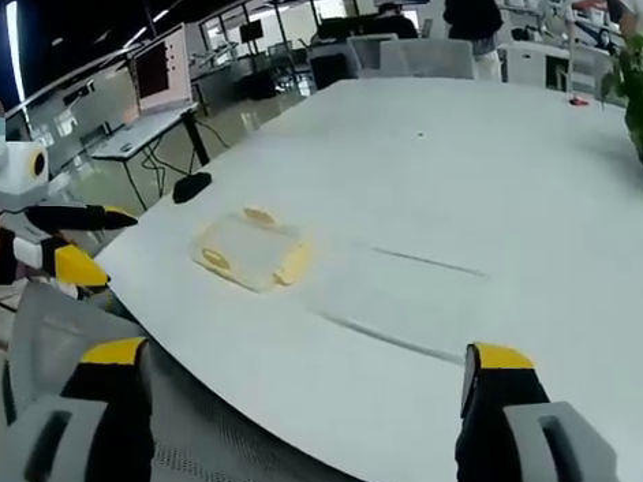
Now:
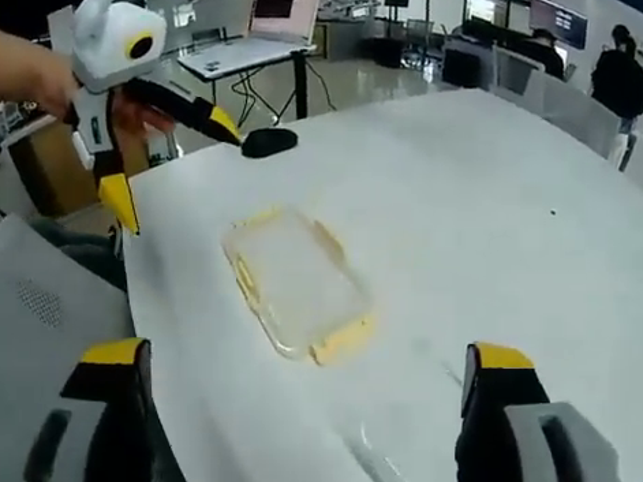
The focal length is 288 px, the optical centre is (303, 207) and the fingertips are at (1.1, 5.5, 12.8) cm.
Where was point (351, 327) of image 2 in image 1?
[293, 251]
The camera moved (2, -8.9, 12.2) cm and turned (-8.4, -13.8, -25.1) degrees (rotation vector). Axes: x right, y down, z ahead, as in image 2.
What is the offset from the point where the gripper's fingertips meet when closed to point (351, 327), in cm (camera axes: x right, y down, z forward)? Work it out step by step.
Same point in image 1: (293, 251)
Lens distortion: small
With the camera's turn undone = (293, 251) rotated by (8.4, 13.8, 25.1) degrees = (352, 217)
Parallax in y = 217 − 327 = -110 px
Pixels from centre = 217 − 207 = 10 px
Depth = (focal length × move down − pixels from centre × move ahead) / parallax = (288 × (-8.9) − 10 × 12.2) / (-110) = (-2563.2 − 122) / (-110) = -2685.2 / (-110) = 24.4 cm
Right of the camera ≈ 4.4 cm
Down from the camera ≈ 11.0 cm
From the fingertips = (right, down, depth) − fingertips = (4.4, 11.0, 24.4) − (1.1, 5.5, 12.8) = (3.3, 5.5, 11.6) cm
Between the fingers? no
